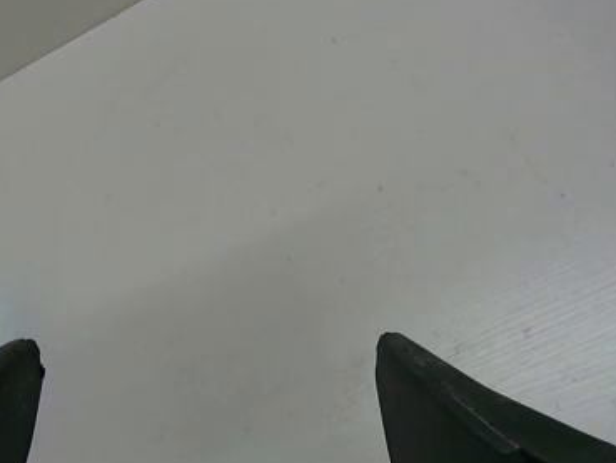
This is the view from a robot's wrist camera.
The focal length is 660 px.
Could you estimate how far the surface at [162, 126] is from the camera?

That's 59.7 cm.

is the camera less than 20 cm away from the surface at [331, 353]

no

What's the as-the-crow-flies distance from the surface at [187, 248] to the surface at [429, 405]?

Best guess: 44.1 cm.

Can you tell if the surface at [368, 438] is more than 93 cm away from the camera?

no

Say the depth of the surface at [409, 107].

53.4 cm or so.

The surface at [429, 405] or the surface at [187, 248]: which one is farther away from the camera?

The surface at [187, 248].

